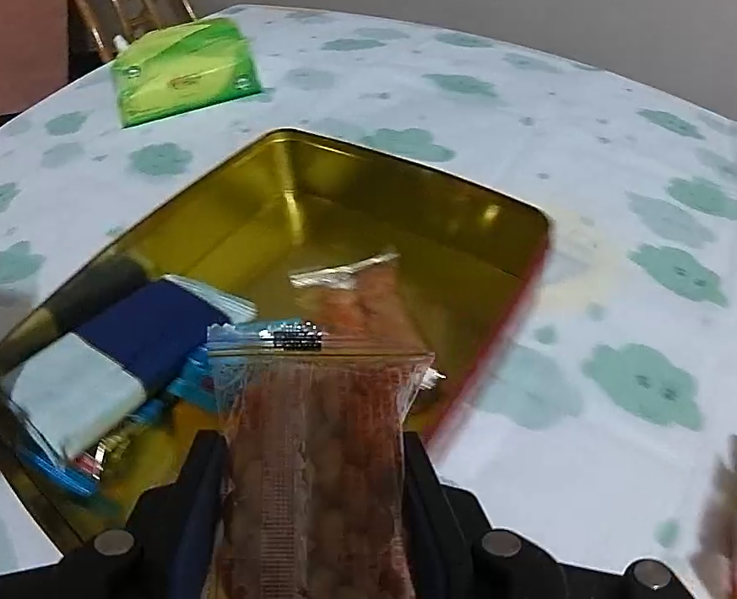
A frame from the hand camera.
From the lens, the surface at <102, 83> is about 52.9 cm away.
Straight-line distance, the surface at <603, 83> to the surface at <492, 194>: 32.1 cm.
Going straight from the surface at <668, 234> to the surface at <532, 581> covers 30.0 cm.
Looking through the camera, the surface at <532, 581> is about 6.8 cm away.
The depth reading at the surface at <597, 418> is 21.6 cm.
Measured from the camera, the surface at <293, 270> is 28.5 cm away.
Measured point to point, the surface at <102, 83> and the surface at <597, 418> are 61.4 cm apart.
